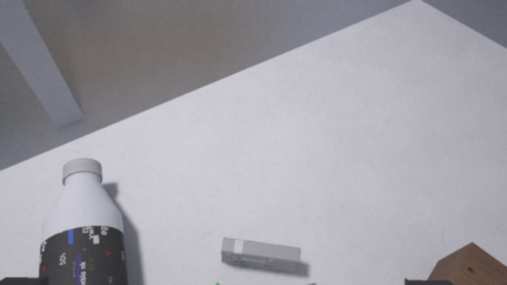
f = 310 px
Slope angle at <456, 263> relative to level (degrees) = 89
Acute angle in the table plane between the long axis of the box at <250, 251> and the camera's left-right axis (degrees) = 7
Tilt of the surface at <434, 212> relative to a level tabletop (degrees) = 0
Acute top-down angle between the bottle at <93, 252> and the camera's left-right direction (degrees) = 71
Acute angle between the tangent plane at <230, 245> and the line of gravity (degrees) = 90
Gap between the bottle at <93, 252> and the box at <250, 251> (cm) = 6.8
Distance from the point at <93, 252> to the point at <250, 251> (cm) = 10.8
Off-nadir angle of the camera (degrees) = 37
